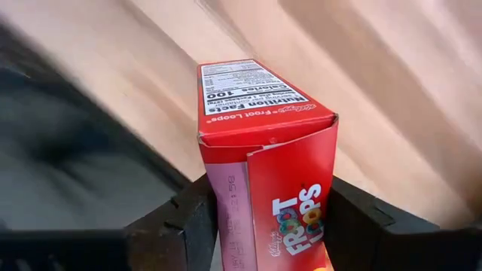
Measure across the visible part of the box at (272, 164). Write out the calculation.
True span ≈ 3.9 cm
Endpoints: (206, 166), (333, 164)
Span in the image = √((333 − 206)² + (166 − 164)²) = 127 px
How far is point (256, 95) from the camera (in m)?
0.091
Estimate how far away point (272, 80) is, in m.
0.107
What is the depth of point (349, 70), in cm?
23.0
